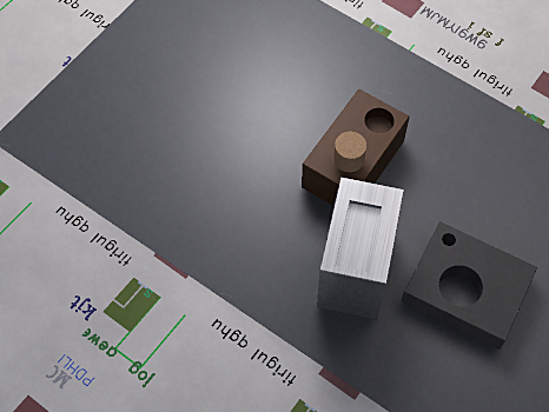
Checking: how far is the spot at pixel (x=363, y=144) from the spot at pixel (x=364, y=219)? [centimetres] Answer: around 6.7 cm
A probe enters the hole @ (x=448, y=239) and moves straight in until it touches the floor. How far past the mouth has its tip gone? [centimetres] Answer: around 1.3 cm
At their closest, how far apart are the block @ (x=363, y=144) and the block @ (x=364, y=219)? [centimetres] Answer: around 0.6 cm
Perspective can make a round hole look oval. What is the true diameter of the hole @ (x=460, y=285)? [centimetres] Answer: around 3.3 cm
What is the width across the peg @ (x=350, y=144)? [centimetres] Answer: around 2.4 cm
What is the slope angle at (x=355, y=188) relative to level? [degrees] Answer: around 0°
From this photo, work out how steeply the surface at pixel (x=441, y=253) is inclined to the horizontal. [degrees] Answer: around 0°
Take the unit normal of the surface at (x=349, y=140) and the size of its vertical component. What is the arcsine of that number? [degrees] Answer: around 90°
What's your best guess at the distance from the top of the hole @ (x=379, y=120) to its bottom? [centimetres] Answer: around 1.2 cm
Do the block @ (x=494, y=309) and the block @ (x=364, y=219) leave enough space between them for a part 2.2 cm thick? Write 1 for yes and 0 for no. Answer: 0
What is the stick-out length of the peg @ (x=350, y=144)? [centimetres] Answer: around 2.1 cm
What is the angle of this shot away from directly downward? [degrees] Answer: around 27°
